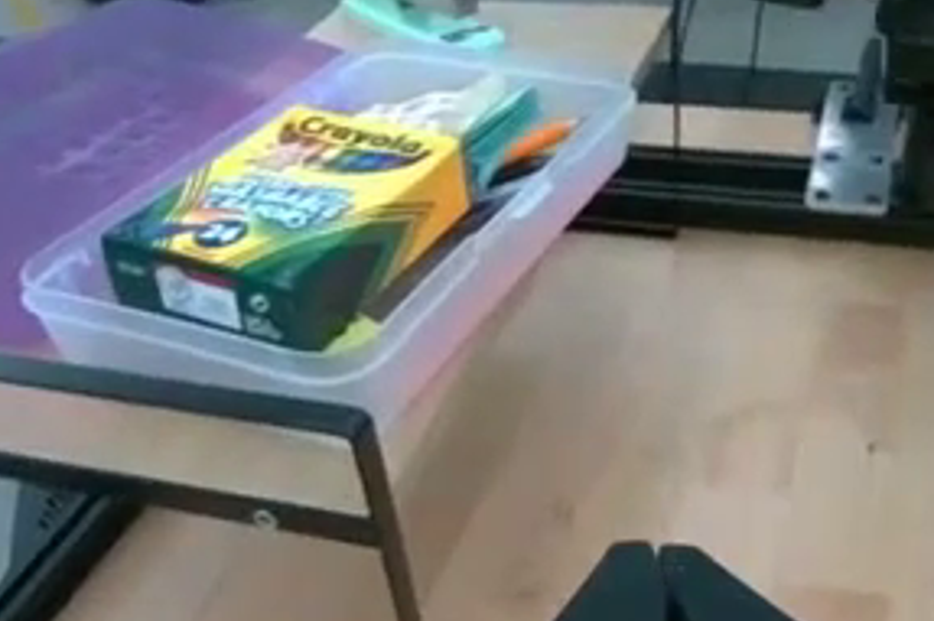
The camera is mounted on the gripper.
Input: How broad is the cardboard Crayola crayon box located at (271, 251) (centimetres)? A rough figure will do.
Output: 11 cm
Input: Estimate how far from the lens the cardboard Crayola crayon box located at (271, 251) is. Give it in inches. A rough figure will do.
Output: 12 in
